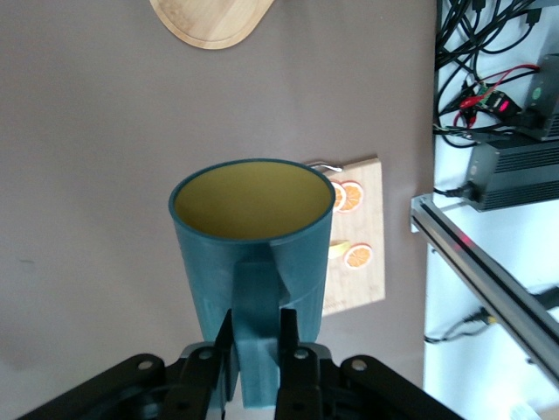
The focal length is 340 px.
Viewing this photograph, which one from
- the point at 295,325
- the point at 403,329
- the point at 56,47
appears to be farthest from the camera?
the point at 403,329

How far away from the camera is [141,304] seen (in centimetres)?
63.0

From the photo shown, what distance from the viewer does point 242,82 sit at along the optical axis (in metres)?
0.450

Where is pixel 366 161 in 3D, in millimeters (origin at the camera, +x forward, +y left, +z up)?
(545, -135, 84)

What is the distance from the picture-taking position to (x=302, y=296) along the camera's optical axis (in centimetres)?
16.5

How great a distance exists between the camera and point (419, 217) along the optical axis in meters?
0.599

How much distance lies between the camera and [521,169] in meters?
0.555

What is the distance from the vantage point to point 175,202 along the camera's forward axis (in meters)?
0.169

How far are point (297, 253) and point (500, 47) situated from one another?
0.533 metres

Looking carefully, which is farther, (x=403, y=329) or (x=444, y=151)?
(x=403, y=329)

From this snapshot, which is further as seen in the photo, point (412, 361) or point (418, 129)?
point (412, 361)

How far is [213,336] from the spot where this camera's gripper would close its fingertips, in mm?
27

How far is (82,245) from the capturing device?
539mm

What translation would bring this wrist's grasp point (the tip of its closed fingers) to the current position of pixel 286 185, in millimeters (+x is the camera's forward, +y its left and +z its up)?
(31, -12, 79)

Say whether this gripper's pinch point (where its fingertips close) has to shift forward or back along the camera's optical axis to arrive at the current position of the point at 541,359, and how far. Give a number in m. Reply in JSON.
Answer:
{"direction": "forward", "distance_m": 0.199}

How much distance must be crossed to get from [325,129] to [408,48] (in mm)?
156

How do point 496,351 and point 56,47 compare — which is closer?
point 56,47

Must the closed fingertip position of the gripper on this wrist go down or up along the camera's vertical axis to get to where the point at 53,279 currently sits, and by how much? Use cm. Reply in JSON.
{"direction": "down", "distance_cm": 4.8}

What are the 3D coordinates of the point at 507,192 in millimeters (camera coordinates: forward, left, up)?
(578, -388, 37)

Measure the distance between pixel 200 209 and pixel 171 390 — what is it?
10.9 centimetres

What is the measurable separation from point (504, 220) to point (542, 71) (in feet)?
0.976

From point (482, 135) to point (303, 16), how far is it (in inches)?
12.97

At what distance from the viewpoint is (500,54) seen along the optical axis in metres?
0.499

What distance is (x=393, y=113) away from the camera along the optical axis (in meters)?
0.513

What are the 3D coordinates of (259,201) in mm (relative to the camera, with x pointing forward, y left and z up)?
(198, 13, 7)

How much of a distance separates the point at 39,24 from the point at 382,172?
19.64 inches

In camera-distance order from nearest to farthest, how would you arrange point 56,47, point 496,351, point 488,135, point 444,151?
point 56,47 → point 488,135 → point 444,151 → point 496,351
